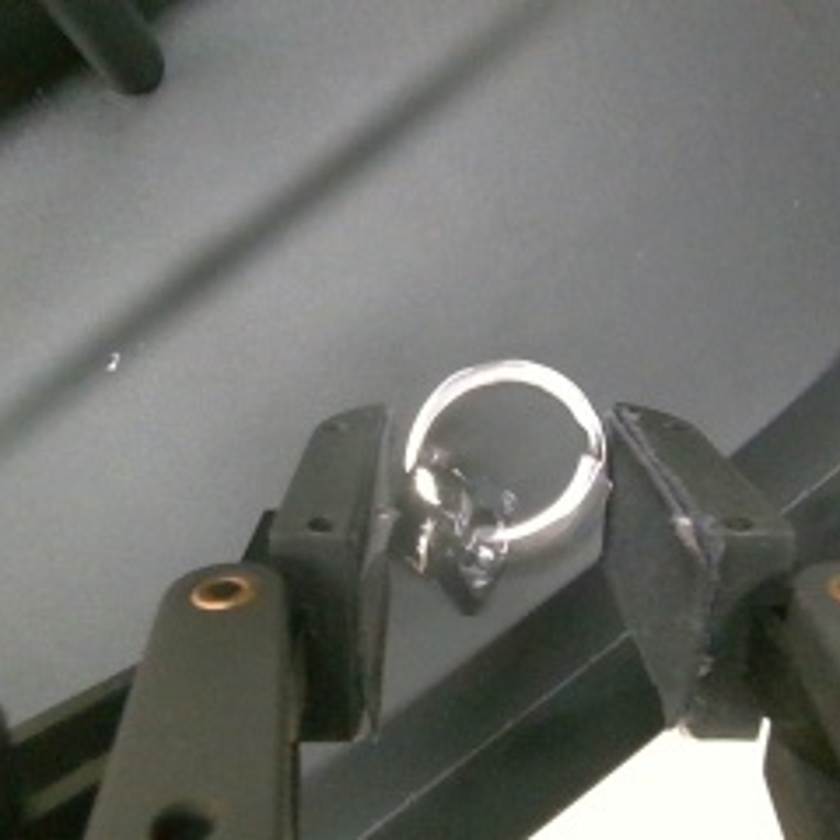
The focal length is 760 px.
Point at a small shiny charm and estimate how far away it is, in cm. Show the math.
Location: (460, 530)
Endpoints: (429, 398), (548, 545)
Size in pixels = sqrt((548 - 429)^2 + (545 - 398)^2) = 189 px
Real size ≈ 3.4 cm
Distance from the camera = focal length * real size / size in pixels = 760 * 3.4 / 189 = 13.7 cm
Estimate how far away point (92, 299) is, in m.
0.14
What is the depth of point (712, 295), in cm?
14.9
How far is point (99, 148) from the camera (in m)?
0.14
